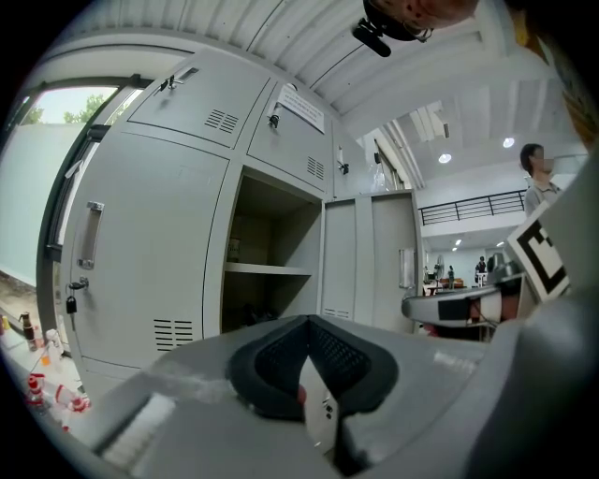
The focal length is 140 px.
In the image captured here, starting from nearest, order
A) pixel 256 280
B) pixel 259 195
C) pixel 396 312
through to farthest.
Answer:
pixel 396 312
pixel 259 195
pixel 256 280

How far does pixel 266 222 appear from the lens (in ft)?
2.27

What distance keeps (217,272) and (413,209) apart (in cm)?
43.9

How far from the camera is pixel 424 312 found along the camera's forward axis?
0.370 ft

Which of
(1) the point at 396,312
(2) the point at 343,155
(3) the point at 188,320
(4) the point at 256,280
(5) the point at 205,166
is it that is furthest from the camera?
(4) the point at 256,280

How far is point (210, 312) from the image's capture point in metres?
0.20

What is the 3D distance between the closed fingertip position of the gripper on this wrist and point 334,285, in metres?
0.27

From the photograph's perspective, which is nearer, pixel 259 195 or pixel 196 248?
pixel 196 248

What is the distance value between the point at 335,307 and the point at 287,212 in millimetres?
383

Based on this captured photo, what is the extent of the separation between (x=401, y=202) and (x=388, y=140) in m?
4.07

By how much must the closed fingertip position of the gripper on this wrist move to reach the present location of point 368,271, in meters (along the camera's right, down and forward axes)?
(0.149, 0.019, 0.201)

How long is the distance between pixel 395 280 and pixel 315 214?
0.29m

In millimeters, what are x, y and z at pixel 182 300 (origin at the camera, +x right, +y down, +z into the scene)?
(-195, 98, 179)

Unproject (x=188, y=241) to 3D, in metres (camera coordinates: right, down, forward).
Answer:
(-0.188, 0.001, 0.198)

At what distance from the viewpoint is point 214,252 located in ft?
0.73

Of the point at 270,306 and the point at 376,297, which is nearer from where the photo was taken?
the point at 376,297

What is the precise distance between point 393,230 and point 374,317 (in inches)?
8.45

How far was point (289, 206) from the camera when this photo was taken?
47.4cm

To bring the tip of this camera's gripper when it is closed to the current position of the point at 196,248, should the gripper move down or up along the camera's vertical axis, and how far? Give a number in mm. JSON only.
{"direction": "up", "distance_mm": 41}

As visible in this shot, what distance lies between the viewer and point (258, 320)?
0.36 meters

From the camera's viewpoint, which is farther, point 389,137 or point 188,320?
point 389,137

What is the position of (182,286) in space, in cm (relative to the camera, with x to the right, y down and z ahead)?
(-19.3, 7.5, 18.4)

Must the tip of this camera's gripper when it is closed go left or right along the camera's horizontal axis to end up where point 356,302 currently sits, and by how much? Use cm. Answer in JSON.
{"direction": "right", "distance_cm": 12.2}

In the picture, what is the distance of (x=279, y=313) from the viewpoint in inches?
20.99

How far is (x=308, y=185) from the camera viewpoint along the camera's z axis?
37.8 cm

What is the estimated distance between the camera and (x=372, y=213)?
13.02 inches

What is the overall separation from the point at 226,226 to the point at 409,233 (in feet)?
1.29
